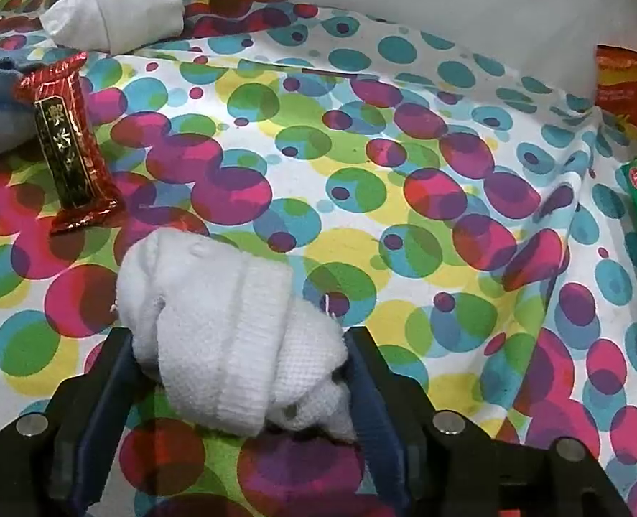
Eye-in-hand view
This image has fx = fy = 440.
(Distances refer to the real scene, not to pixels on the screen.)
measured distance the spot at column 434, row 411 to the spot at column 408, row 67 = 21.0 centimeters
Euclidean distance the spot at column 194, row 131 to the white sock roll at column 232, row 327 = 12.0 centimeters
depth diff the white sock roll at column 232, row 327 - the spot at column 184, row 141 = -8.5 centimeters
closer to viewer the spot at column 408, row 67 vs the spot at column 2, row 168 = the spot at column 2, row 168
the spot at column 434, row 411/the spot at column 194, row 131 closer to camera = the spot at column 434, row 411
